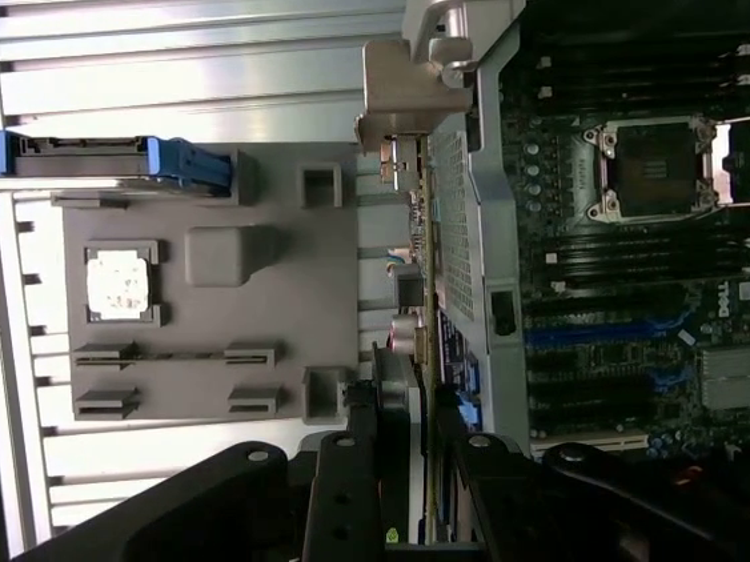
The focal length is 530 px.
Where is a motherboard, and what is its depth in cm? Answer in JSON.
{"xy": [650, 152], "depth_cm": 37.7}
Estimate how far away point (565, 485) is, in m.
0.10
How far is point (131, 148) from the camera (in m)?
0.24
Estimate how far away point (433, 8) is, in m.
0.23
